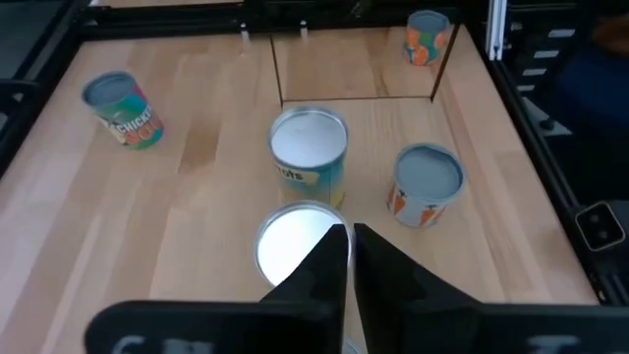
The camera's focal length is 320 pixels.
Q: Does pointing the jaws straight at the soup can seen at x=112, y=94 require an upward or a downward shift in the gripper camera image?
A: up
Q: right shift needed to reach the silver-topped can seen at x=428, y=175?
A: yes
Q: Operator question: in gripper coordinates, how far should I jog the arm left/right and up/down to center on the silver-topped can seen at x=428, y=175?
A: right 9.4 cm, then down 4.2 cm
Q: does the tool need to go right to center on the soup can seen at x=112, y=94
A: no
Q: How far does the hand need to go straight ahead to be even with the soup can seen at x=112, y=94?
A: 31.5 cm
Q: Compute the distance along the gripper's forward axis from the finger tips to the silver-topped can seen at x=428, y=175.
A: 18.6 cm
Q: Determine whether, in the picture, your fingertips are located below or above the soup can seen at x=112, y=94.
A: below
